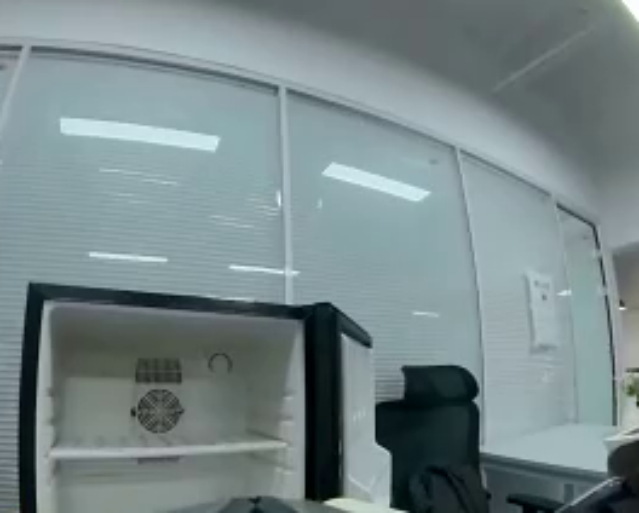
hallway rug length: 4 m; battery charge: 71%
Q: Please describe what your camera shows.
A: An open, empty-looking mini fridge stands in an office, with a black chair and a white desk near a glass partition wall.
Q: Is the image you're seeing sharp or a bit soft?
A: A bit soft
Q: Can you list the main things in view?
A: Open mini fridge, office chair, desk, glass partition, ceiling lights
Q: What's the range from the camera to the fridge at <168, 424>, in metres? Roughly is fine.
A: Close to 0.6 meters.
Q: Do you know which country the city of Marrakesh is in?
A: Marrakesh is in Morocco.
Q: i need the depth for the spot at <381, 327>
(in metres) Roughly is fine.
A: Roughly 1.4 meters.
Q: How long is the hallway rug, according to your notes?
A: 4 m
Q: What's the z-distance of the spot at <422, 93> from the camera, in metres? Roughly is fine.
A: About 2.0 meters from the camera.
